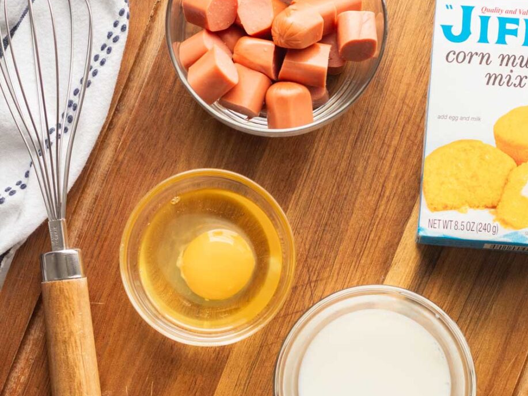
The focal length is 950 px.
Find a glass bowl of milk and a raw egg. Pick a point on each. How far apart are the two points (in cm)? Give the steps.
Glass bowl of milk: pixel (375, 386), depth: about 49.2 cm
Raw egg: pixel (211, 259), depth: about 50.5 cm
Offset across the image: about 10.8 cm
Depth offset = 50.5 - 49.2 = 1.3 cm
Distance = sqrt(offset across the image^2 + depth offset^2) = sqrt(10.8^2 + 1.3^2) = 10.9 cm
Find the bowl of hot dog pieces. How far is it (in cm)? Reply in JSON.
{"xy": [276, 24], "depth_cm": 46.9}
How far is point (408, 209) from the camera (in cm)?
50.8
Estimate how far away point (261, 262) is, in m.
0.516
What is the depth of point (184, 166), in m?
0.508
